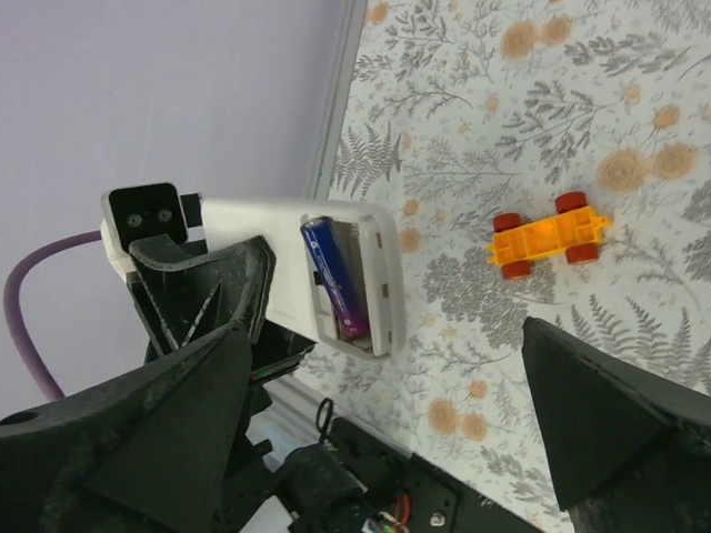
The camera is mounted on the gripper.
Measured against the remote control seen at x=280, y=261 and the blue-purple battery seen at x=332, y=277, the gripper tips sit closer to the blue-purple battery.
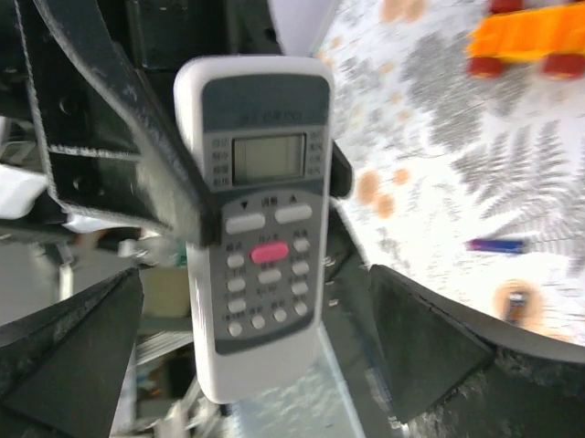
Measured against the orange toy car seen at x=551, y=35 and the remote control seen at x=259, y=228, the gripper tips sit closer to the remote control.
